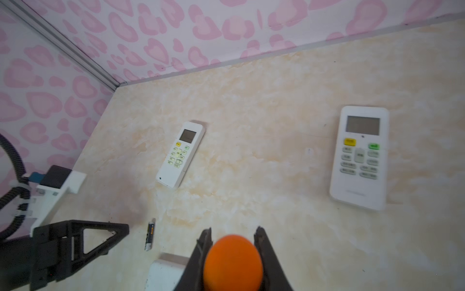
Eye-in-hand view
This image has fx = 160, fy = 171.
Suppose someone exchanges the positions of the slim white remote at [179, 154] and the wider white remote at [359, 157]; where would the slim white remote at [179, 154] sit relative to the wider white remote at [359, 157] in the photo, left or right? Right
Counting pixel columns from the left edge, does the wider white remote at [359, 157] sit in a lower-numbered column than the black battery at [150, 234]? No
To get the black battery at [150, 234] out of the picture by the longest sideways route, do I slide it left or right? Right
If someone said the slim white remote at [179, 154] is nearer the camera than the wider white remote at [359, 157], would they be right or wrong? Wrong
